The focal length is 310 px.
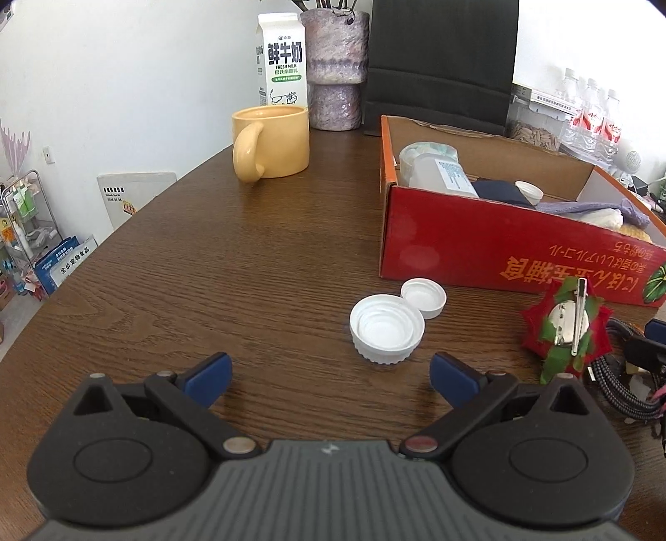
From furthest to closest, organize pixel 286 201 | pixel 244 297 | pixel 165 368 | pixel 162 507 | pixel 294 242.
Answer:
pixel 286 201
pixel 294 242
pixel 244 297
pixel 165 368
pixel 162 507

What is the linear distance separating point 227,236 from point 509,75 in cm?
51.6

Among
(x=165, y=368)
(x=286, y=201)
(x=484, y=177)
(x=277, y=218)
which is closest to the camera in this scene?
(x=165, y=368)

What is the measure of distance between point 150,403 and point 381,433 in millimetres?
104

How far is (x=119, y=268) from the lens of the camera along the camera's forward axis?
0.23 metres

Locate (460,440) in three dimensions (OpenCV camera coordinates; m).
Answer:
(0.030, 0.038, 0.061)

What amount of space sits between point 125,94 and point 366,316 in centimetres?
99.3

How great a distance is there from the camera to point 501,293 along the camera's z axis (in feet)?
0.68

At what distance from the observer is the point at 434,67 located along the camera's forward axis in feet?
1.38

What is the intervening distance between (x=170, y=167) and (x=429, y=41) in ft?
2.52

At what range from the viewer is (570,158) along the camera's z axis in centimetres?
31.7

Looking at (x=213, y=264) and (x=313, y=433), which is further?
(x=213, y=264)

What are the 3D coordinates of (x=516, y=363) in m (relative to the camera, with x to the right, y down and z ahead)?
(0.114, 0.053, 0.161)

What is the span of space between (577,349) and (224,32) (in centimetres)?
82.7

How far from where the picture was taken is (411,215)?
0.589ft

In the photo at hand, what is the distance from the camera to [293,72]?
44.0cm

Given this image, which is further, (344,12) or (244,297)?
(344,12)

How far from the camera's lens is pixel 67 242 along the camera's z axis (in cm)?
107.9

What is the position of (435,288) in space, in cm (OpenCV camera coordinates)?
(6.8, 0.7, 19.7)

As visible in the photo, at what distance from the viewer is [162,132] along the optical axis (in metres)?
0.73

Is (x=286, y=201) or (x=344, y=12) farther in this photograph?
(x=344, y=12)

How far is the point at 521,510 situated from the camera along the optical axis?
3.4 centimetres

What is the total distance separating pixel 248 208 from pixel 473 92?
17.00 inches
